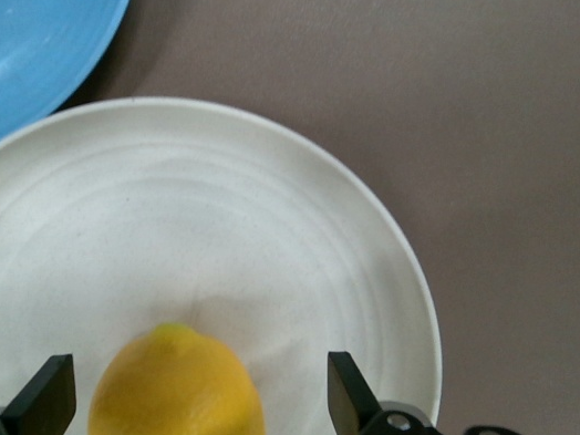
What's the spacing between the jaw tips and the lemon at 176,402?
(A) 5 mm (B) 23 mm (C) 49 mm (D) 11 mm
(B) 23 mm
